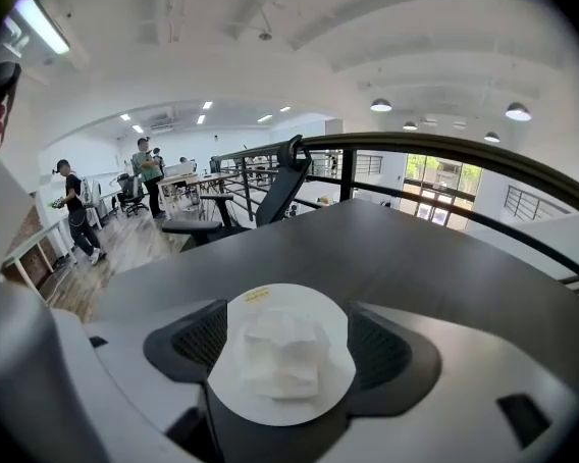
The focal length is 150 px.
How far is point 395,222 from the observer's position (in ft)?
1.238

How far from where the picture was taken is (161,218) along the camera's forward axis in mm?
3024

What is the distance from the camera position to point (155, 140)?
16.489 ft

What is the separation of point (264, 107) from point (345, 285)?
770.6 cm

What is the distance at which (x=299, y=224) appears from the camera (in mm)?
383

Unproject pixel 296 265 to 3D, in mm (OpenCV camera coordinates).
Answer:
(11, 56, 252)

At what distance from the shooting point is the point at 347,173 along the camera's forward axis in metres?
0.743

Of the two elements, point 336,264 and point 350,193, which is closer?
point 336,264

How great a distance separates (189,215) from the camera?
2904mm

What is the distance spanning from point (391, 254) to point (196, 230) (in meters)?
0.595

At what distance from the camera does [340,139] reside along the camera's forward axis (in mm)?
602

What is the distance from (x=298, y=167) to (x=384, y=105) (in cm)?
416.7

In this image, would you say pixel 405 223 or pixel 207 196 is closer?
pixel 405 223

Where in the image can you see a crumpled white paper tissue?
[280,355]

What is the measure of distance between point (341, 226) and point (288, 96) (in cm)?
440.5

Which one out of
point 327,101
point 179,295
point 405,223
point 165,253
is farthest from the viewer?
point 327,101

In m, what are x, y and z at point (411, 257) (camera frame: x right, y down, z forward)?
(0.232, 0.049, 0.250)

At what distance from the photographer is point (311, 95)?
3.481 meters
